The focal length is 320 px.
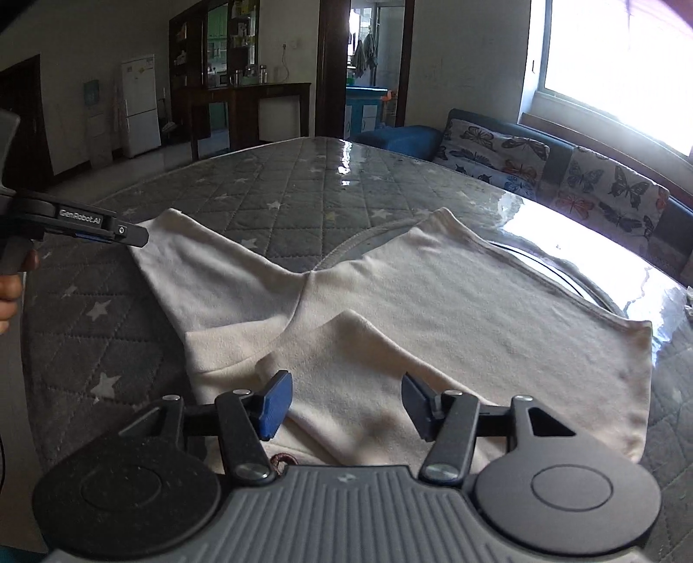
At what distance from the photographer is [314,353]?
18.6cm

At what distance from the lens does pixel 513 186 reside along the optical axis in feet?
4.542

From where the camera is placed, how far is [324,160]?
1.809ft

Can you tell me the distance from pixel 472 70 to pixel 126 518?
7.278 ft

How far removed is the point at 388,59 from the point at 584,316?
4159 mm

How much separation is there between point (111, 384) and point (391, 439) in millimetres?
182

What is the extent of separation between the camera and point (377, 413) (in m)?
0.160

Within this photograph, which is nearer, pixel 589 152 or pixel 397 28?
pixel 589 152

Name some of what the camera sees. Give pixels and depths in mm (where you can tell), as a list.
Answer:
- cream-white knit garment (433,303): 250 mm
- bright window (628,65)
- grey star-patterned quilted mattress (269,191): 424 mm
- butterfly-print sofa (560,172): 1381 mm

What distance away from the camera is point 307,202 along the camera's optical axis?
15.49 inches

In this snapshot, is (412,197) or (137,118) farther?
(137,118)

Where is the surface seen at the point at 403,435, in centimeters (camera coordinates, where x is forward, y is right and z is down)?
(15.0, 2.8, 6.8)

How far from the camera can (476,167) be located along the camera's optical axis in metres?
1.467

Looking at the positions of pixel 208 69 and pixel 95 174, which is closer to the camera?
pixel 95 174

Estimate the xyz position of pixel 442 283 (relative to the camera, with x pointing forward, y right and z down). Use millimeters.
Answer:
(272, 84, -14)

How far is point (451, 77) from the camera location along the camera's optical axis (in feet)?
5.260

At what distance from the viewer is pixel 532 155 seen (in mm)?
1378

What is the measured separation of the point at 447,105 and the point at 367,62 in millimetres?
2273
